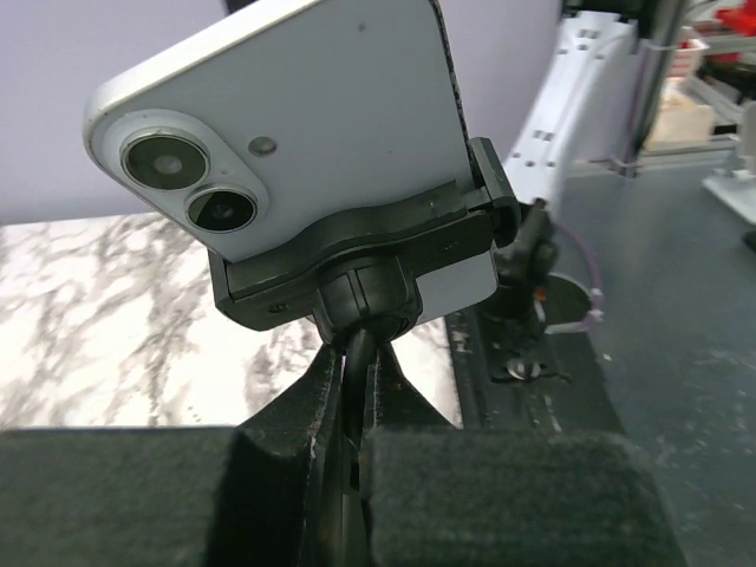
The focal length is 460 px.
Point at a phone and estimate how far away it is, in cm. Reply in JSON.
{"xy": [302, 111], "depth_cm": 8.9}
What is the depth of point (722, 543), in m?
0.35
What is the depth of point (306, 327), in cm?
54.3
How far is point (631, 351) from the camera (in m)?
0.48
